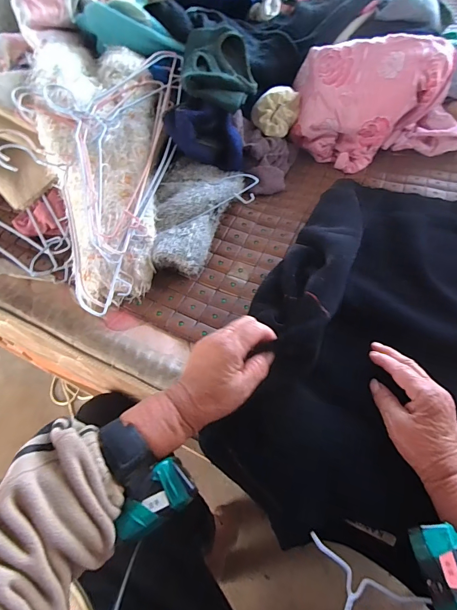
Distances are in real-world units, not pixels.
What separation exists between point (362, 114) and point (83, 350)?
636 mm

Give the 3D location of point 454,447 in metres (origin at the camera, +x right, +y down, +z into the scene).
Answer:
(0.217, 0.134, 0.364)

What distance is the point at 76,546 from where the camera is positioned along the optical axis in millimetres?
296

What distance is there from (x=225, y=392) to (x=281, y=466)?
0.13 metres

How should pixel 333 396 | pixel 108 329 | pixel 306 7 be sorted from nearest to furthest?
1. pixel 333 396
2. pixel 108 329
3. pixel 306 7

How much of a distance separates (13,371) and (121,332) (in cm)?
86.7

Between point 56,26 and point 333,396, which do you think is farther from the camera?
point 56,26

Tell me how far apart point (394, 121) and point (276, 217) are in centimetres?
28.9

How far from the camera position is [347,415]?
441 mm

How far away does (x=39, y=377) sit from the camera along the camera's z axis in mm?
1155

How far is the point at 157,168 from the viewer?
22.73 inches

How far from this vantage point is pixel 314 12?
28.97 inches

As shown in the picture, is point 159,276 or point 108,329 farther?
point 159,276

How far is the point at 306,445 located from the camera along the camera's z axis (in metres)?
0.43

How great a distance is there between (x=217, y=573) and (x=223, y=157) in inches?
31.62

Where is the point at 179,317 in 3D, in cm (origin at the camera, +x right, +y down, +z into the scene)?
(-7.3, 1.5, 53.1)

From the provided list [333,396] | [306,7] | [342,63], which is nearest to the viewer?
[333,396]

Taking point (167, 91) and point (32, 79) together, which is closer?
point (32, 79)

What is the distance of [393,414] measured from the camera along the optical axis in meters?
0.40

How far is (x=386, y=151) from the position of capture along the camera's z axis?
72.3 cm

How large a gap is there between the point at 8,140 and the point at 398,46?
0.68 m

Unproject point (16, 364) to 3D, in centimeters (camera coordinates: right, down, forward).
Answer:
(-69.0, 18.4, 118.5)

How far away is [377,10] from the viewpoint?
695 millimetres
